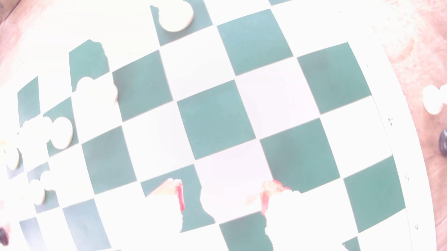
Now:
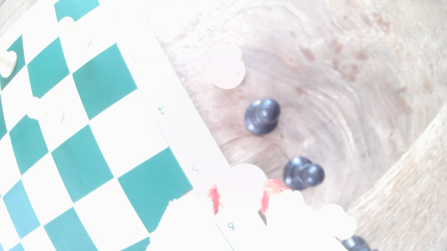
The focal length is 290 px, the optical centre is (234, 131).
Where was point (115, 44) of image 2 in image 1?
[347, 43]
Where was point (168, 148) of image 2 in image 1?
[392, 156]
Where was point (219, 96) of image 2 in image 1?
[427, 119]
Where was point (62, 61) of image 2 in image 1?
[279, 38]
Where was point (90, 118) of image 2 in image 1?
[321, 112]
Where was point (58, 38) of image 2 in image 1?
[268, 11]
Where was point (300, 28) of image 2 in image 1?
out of view
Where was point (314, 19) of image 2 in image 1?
out of view
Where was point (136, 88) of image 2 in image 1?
[370, 94]
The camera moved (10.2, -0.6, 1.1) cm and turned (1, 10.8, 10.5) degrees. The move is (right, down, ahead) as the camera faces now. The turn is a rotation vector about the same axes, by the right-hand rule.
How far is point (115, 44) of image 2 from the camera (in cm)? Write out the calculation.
Same point in image 1: (347, 43)
Lens distortion: too large to triangulate
Depth ≈ 15.8 cm
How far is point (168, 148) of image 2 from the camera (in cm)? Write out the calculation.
Same point in image 1: (392, 156)
Lens distortion: too large to triangulate
Depth ≈ 15.3 cm
